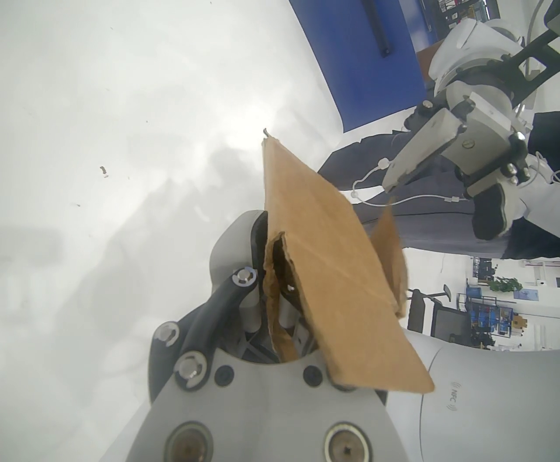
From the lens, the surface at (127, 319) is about 223 millimeters away.
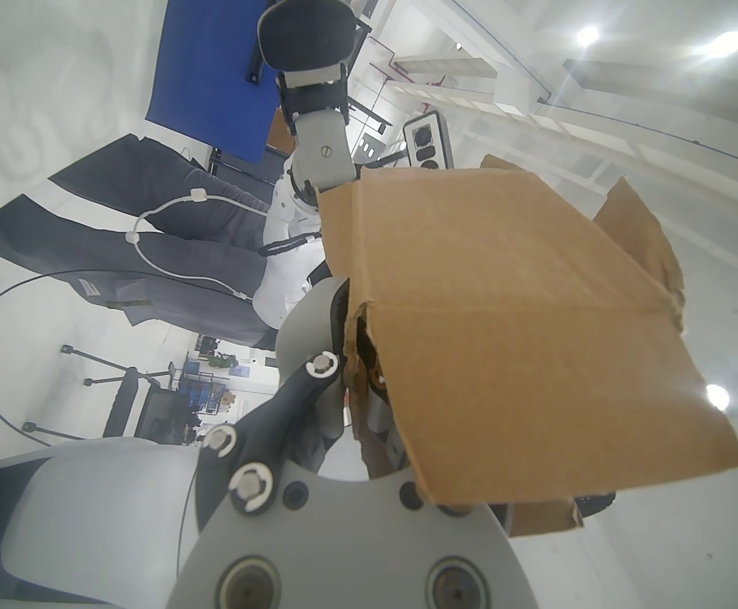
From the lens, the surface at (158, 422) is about 2229 millimeters away.
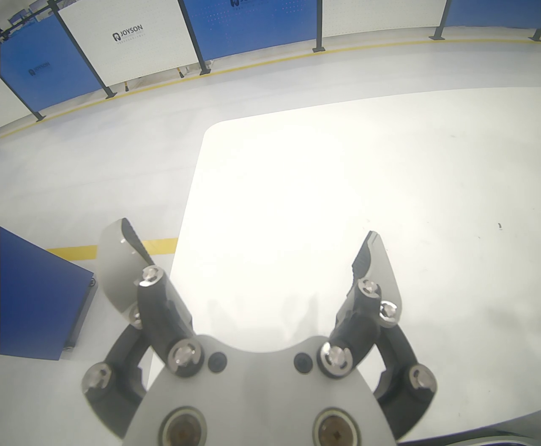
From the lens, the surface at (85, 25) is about 2296 millimeters away.
